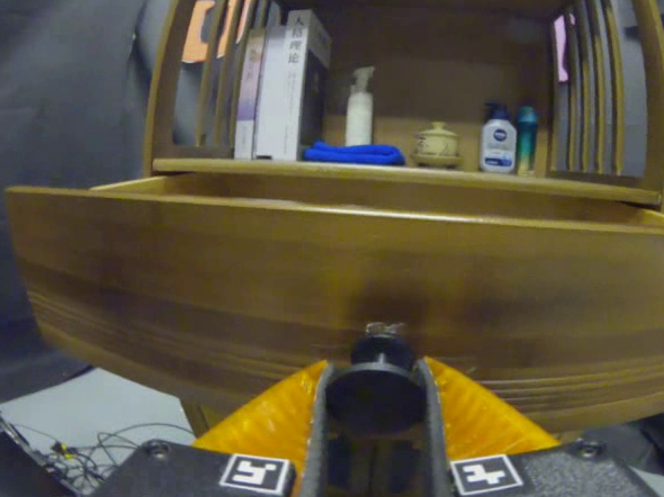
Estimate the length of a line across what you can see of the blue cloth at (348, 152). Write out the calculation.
Actual size: about 13.8 cm
Edge pixels: (307, 150), (402, 156)
Apparent size = sqrt((402 - 307)^2 + (156 - 150)^2) = 95 px
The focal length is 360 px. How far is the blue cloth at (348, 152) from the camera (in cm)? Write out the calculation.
Depth = focal length * actual size / apparent size = 360 * 13.8 / 95 = 52.3 cm
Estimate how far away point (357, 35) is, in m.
0.609
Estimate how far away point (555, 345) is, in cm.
14.2
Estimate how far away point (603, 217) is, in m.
0.310
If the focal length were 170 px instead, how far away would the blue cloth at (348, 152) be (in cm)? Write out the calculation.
Depth = focal length * actual size / apparent size = 170 * 13.8 / 95 = 24.7 cm
